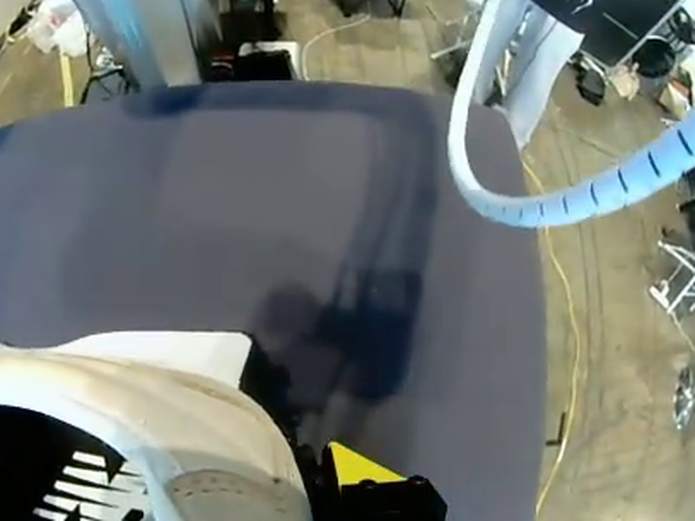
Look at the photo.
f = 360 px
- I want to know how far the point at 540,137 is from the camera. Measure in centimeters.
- ~168.5 centimeters
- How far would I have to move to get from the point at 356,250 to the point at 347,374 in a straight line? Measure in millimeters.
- ~163 millimeters
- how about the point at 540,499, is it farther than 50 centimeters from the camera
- Yes
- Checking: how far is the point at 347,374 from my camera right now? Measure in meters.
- ~0.435 meters
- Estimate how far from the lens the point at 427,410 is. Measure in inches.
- ~17.3 inches
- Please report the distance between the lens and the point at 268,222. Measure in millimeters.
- ~474 millimeters
